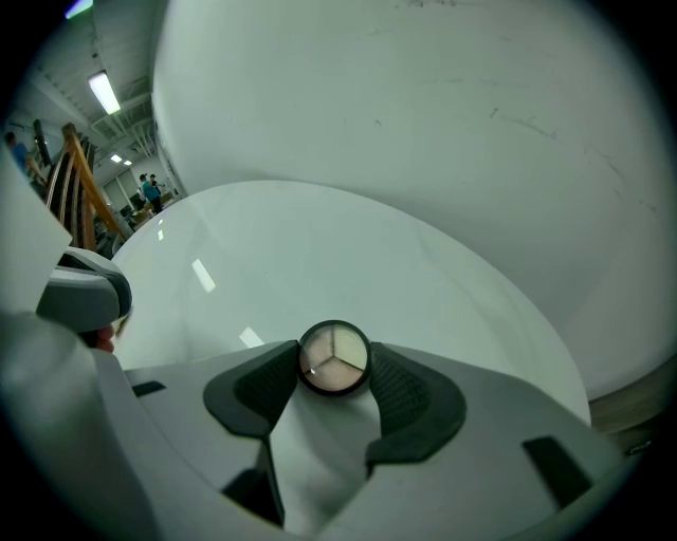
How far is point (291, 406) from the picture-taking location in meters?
0.088

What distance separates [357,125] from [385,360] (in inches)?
12.46

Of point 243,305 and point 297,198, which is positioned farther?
point 297,198

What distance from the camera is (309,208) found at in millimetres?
266

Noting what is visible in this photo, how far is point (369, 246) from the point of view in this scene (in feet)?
0.619

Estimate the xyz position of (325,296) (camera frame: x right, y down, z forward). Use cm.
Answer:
(-1.0, 2.8, 14.7)

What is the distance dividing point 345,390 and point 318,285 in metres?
0.094

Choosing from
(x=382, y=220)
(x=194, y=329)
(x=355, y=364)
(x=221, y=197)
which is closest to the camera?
(x=355, y=364)

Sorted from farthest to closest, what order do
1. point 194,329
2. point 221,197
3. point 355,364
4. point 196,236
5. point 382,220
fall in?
point 221,197 > point 196,236 > point 382,220 > point 194,329 > point 355,364

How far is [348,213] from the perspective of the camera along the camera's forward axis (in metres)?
0.244

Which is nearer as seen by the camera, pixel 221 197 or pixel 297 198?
pixel 297 198

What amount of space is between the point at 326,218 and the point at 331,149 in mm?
156

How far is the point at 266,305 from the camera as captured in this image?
0.144m

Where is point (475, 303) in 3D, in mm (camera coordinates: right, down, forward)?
(138, 37, 126)

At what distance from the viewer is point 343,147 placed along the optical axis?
0.254 meters

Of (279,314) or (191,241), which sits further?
(191,241)

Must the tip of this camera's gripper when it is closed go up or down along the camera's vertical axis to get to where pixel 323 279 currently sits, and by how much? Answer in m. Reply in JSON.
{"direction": "up", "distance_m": 0.040}

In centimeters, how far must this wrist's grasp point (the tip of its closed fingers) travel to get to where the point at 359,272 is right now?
8.0

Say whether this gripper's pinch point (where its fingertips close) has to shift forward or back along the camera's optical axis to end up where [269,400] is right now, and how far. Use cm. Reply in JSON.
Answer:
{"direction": "back", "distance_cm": 4.5}

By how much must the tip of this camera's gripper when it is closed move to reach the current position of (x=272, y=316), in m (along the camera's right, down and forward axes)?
(-0.050, -0.008, 0.029)

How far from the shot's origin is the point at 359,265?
16.9cm

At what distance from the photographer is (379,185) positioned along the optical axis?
26.3cm

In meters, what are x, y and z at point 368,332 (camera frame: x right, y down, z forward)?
(0.027, 0.053, 0.121)

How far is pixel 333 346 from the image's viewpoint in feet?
0.325

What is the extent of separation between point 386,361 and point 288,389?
2.46 inches

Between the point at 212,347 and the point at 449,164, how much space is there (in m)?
0.353

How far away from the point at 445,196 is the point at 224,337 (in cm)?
32.9
